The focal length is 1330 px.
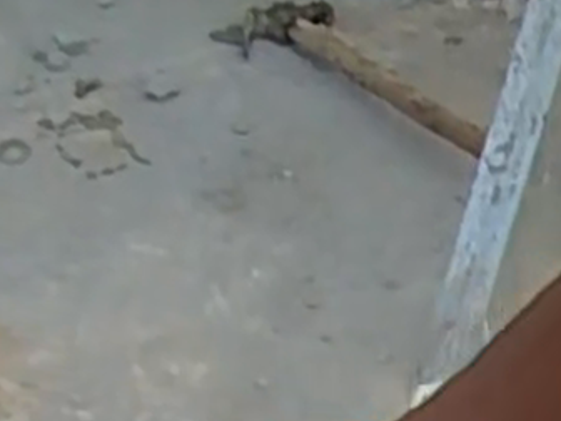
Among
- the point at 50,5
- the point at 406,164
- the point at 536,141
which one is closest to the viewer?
the point at 536,141

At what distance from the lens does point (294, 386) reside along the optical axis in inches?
32.23

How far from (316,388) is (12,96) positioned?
0.379 metres

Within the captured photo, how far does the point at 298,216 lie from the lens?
3.096 ft

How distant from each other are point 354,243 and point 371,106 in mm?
151

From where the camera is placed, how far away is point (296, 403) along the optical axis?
80.6 centimetres

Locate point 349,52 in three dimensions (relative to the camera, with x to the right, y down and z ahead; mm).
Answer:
(57, -129, 1084)

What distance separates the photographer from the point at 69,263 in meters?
0.890

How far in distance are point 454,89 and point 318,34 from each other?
0.124 m

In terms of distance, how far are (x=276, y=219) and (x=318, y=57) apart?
0.214m

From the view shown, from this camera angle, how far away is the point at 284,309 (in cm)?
87.1

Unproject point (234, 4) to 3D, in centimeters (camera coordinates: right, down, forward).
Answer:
(-4.1, -18.3, 117.5)

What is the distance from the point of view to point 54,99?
1044 mm

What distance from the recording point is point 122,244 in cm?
91.2

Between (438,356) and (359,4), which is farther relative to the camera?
(359,4)

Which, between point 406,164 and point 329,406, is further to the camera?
point 406,164

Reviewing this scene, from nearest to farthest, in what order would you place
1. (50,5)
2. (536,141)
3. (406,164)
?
(536,141)
(406,164)
(50,5)

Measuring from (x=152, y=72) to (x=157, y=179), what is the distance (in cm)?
14.9

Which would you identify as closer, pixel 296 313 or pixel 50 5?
pixel 296 313

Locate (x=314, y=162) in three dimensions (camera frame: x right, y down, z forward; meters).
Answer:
(0.026, -0.036, 1.002)

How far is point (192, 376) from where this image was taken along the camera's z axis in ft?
2.700

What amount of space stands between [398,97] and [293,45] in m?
0.145

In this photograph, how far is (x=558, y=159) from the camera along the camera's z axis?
99.2 cm
